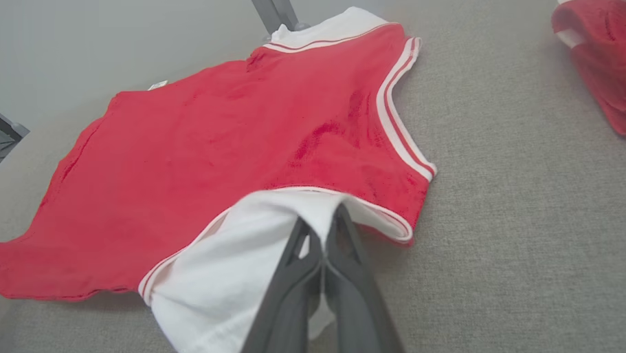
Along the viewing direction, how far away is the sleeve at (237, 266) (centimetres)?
~12.7 centimetres
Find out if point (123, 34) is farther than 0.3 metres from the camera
yes
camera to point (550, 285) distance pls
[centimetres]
~16.3 centimetres
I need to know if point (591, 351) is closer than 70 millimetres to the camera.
no
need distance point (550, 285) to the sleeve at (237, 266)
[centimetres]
~14.7 centimetres
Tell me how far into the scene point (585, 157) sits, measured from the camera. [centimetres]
~18.9 centimetres
